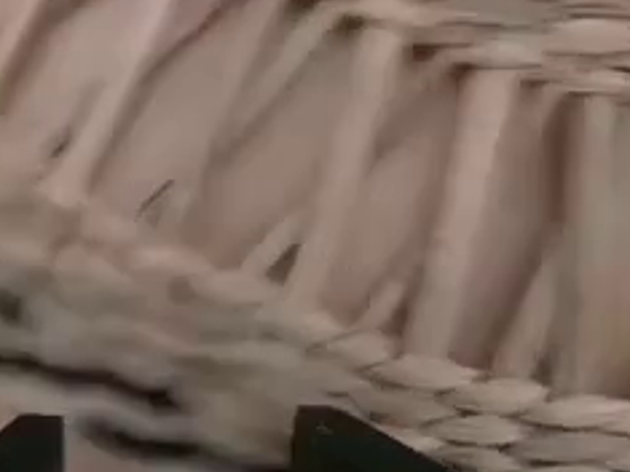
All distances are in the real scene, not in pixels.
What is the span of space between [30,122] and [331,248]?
42 mm

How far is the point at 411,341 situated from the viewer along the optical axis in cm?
11.5

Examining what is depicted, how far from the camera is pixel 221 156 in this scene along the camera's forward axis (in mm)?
114

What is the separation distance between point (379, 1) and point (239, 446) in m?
0.06

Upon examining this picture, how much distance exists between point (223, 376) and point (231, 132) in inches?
1.24

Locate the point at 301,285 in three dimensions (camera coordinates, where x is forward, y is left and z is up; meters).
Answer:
(0.113, 0.002, -0.006)

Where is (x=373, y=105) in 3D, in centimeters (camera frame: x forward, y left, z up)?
(11.7, -0.7, 1.6)

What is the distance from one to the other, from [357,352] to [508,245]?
0.02 meters

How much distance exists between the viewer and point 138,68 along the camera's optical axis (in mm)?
111

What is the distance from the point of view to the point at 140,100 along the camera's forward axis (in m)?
0.11

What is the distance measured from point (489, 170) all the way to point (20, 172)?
0.196 feet

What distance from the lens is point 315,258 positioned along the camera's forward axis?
0.374 ft

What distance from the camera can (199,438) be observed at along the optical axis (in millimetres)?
112

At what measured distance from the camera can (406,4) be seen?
0.12 metres

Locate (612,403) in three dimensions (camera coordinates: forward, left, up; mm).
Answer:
(117, -35, -21)

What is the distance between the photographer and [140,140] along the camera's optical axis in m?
0.11

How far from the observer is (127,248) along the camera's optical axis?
0.355ft

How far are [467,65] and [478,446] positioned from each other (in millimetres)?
48
